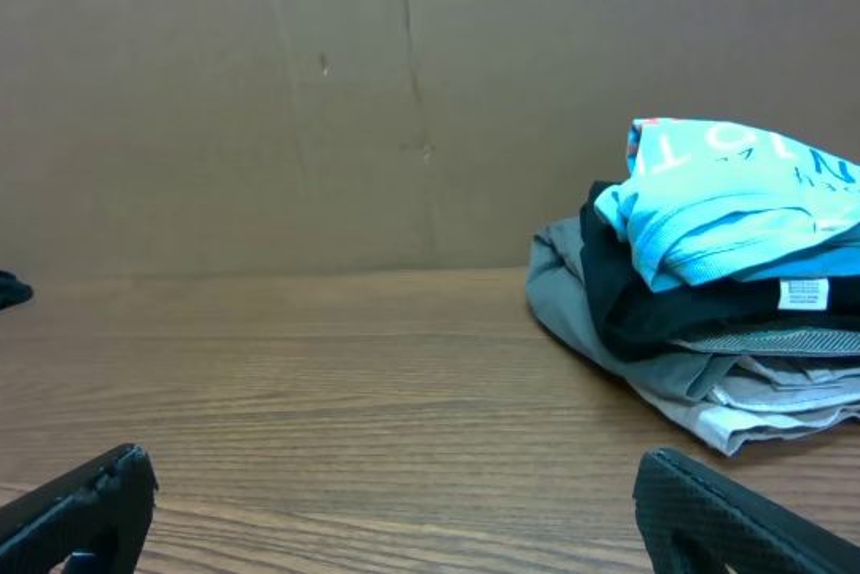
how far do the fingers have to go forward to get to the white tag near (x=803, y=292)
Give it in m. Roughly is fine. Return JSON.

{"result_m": 0.20}

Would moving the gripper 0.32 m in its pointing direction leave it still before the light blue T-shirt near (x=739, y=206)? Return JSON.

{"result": false}

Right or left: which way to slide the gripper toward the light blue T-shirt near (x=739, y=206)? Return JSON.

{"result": "right"}

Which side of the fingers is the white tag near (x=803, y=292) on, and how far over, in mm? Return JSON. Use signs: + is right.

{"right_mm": 238}

